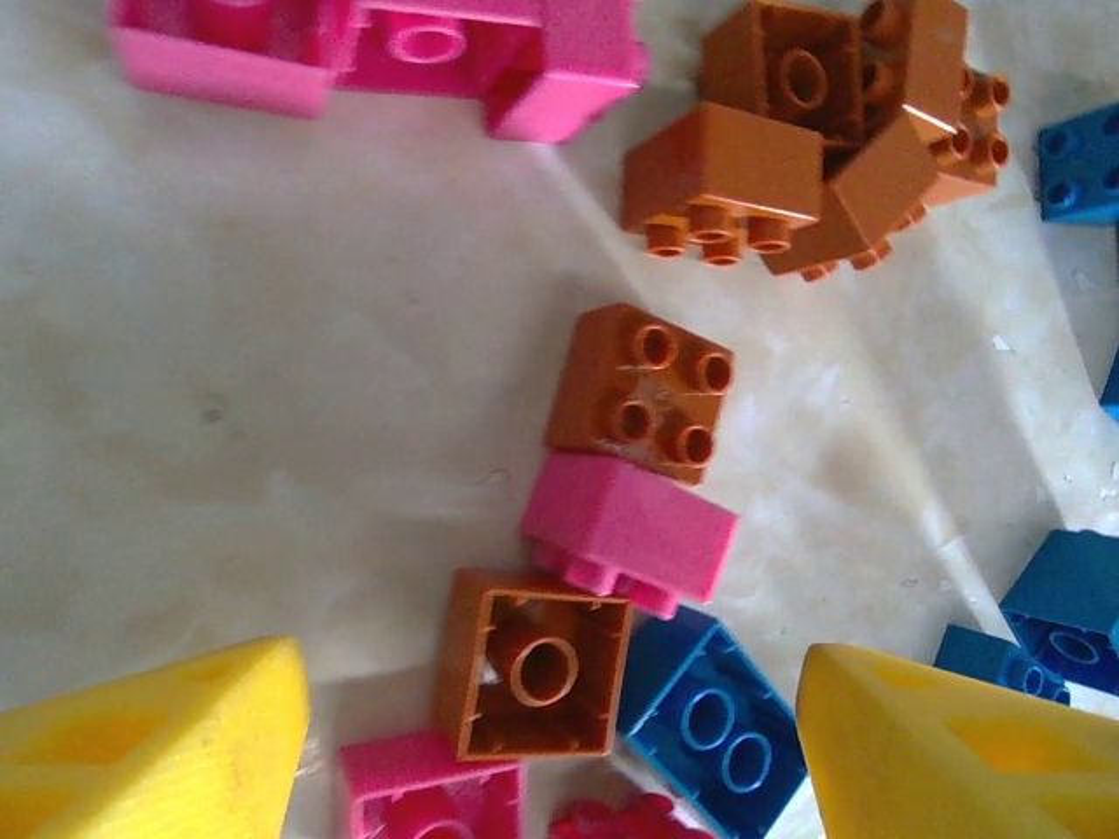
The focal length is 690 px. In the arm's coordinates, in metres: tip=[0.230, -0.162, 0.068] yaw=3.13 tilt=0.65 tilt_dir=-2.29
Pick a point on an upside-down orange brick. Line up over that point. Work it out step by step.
Upside-down orange brick: pixel (532, 659)
Going straight down, the gripper lands at: (458, 611)
Offset right in the image ≈ 0.017 m
Offset up in the image ≈ -0.012 m
Image right, in the arm's axes = (cos(yaw), sin(yaw)) = (cos(3.13), sin(3.13)) = (-1.000, 0.012)
Image up, in the arm's axes = (-sin(yaw), cos(yaw)) = (-0.012, -1.000)
Move = offset right * image right + offset up * image up = 0.017 * (-1.000, 0.012) + (-0.012) * (-0.012, -1.000) = (-0.017, 0.012) m
Target = tip + move = (0.230, -0.162) + (-0.017, 0.012) = (0.213, -0.150) m
Length of the move = sqrt((-0.017)^2 + 0.012^2) = 0.021 m
Lined up before moving (within 0.02 m)? 0.021 >= 0.02, so no
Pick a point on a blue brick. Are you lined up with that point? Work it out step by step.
Blue brick: pixel (710, 707)
Going straight down, the gripper lands at: (458, 611)
Offset right in the image ≈ 0.057 m
Offset up in the image ≈ -0.026 m
Image right, in the arm's axes = (cos(yaw), sin(yaw)) = (cos(3.13), sin(3.13)) = (-1.000, 0.012)
Image up, in the arm's axes = (-sin(yaw), cos(yaw)) = (-0.012, -1.000)
Move = offset right * image right + offset up * image up = 0.057 * (-1.000, 0.012) + (-0.026) * (-0.012, -1.000) = (-0.057, 0.027) m
Target = tip + move = (0.230, -0.162) + (-0.057, 0.027) = (0.173, -0.135) m
Length of the move = sqrt((-0.057)^2 + 0.027^2) = 0.063 m
Lined up (within 0.02 m)? 0.063 >= 0.02, so no
